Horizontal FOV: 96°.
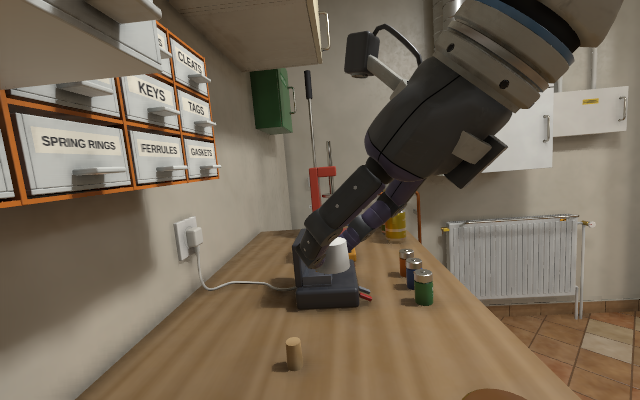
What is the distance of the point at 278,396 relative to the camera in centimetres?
34.4

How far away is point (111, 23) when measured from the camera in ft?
0.431

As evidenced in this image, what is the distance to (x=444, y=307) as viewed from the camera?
514 millimetres

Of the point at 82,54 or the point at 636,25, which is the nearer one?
the point at 82,54

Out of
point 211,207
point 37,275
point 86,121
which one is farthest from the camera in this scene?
point 211,207

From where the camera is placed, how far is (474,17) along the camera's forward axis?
0.421ft

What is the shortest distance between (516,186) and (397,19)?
1.341 meters

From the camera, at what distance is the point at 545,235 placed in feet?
6.030

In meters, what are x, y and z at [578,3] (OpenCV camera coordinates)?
(0.099, -0.076, 0.111)

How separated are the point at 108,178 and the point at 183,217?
1.361ft

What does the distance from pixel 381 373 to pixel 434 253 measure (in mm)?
1800

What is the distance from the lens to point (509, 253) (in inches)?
73.50

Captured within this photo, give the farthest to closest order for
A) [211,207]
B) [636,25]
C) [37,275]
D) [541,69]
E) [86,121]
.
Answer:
[636,25]
[211,207]
[37,275]
[86,121]
[541,69]

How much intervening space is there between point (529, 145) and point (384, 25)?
1746 mm

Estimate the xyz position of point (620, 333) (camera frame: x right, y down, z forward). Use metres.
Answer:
(1.836, 0.816, 1.756)

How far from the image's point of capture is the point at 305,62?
110.1cm

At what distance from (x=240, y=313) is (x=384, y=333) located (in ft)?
0.896

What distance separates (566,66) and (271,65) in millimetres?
1117

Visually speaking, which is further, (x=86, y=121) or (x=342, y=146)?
(x=342, y=146)

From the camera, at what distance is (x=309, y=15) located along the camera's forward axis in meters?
0.756

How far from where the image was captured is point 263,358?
41.5 centimetres

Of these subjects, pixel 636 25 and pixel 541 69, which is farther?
pixel 636 25

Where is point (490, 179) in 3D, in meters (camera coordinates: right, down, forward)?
(1.140, -0.137, 1.922)
